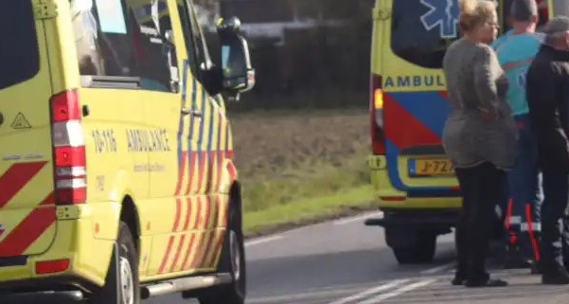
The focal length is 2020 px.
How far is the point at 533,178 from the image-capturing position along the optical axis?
13.9 m

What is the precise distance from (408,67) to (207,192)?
121 inches

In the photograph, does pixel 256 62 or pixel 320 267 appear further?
pixel 256 62

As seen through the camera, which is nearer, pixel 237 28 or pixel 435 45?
pixel 237 28

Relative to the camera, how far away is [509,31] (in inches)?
555

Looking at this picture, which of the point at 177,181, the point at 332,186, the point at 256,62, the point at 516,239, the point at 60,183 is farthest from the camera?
the point at 256,62

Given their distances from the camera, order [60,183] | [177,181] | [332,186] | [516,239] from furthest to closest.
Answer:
[332,186]
[516,239]
[177,181]
[60,183]

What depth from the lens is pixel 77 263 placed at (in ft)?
32.9

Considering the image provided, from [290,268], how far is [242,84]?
11.7 ft

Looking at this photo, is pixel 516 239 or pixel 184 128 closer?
pixel 184 128

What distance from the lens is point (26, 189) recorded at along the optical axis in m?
9.96

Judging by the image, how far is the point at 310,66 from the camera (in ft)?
229

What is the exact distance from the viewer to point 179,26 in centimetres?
1235

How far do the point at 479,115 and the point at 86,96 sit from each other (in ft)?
12.9

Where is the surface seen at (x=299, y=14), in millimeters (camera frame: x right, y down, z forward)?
(558, -5063, 74449)

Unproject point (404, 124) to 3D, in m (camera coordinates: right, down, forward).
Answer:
(0.91, -0.21, 15.34)

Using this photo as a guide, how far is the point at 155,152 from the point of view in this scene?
11.4m

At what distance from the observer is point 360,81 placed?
225ft

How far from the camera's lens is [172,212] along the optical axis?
11.9 m

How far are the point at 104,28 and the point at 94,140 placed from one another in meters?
0.82

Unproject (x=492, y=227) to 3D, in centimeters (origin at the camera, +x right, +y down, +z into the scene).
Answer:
(144, 52, 1395)

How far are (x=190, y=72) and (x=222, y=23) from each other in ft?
2.28

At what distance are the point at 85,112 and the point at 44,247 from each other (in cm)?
71
